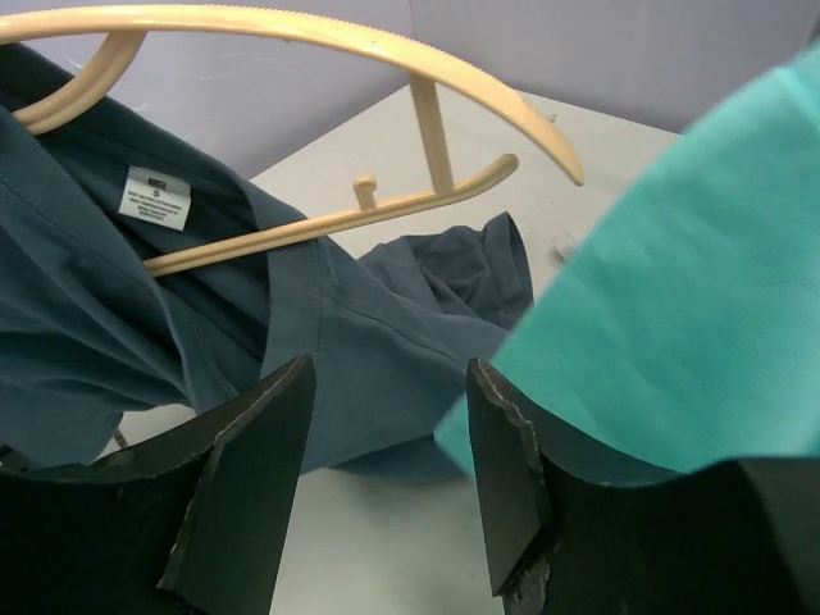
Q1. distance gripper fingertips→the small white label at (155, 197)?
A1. 136 millimeters.

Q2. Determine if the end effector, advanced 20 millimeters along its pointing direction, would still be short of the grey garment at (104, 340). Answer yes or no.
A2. Yes.

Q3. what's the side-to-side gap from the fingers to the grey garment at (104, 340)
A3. Left 137 millimeters.

